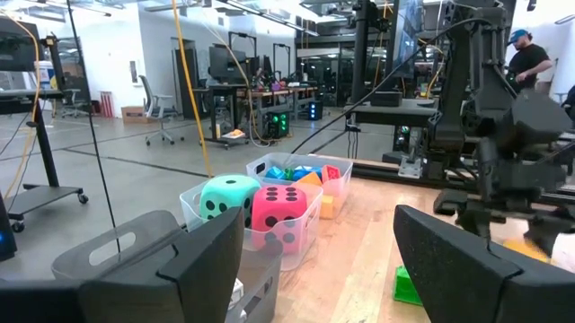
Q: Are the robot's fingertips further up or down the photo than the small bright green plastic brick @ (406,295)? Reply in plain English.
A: The robot's fingertips are further up in the photo.
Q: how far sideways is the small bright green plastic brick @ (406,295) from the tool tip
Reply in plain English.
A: 130 mm to the right, approximately.
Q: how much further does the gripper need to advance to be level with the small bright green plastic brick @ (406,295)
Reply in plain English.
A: Around 178 mm forward.
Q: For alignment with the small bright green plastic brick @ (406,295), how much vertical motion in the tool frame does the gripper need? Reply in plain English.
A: Go 213 mm down.
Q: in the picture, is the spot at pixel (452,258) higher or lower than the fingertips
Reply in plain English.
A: In the picture, the spot at pixel (452,258) appears lower than the fingertips.
